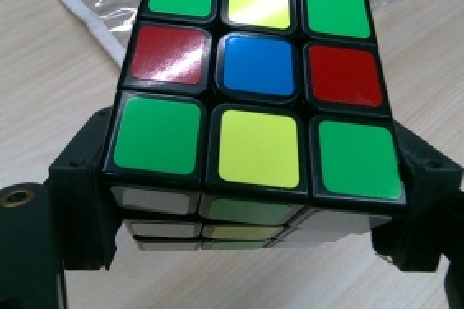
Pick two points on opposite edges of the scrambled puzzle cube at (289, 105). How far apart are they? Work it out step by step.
Real size ≈ 5.7 cm
Endpoints: (112, 111), (389, 103)
Apparent size = √((389 − 112)² + (111 − 103)²) = 277 px
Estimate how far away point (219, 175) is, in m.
0.07
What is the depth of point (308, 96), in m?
0.07
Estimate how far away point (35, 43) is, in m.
0.25
